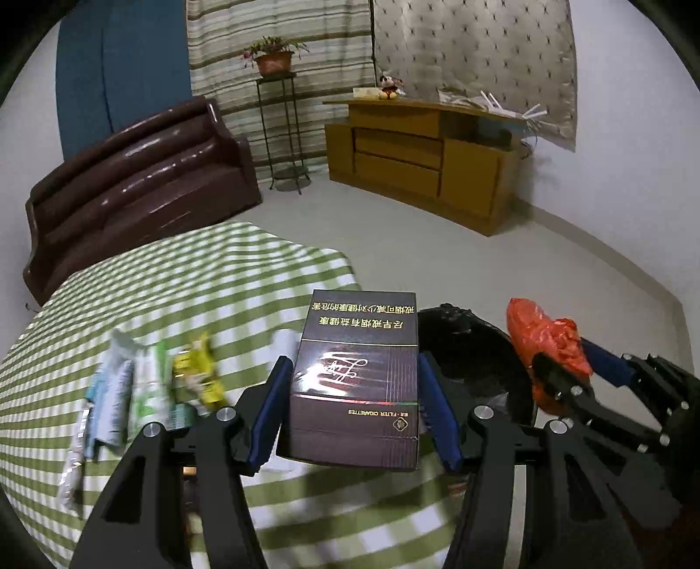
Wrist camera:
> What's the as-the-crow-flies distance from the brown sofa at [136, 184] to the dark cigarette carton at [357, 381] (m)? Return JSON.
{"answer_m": 2.198}
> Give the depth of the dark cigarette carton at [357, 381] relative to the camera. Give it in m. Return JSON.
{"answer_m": 0.102}
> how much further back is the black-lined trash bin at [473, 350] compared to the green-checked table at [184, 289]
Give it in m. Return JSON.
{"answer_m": 0.081}
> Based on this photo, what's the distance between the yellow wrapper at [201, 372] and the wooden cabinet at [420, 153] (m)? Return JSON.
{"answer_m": 1.552}
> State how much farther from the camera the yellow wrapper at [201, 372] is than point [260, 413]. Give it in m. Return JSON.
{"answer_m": 0.084}
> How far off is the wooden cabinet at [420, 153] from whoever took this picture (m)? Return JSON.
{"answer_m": 1.359}
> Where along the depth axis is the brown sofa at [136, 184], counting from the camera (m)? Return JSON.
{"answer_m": 1.357}
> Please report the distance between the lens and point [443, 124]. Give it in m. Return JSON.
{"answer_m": 1.151}
